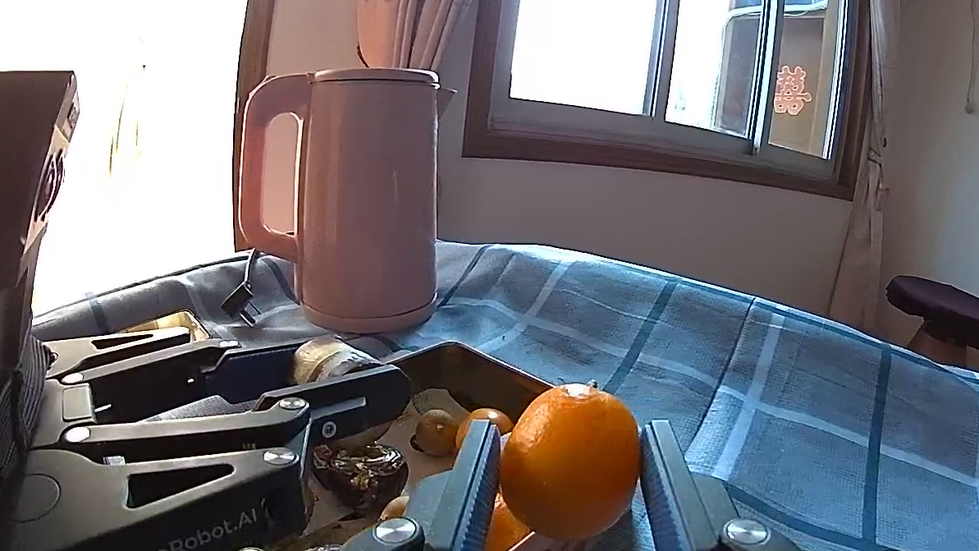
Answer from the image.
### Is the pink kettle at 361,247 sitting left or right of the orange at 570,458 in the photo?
left

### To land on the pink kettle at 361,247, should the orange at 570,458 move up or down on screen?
up

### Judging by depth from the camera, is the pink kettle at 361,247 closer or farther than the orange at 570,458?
farther

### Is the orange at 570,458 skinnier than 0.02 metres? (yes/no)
no

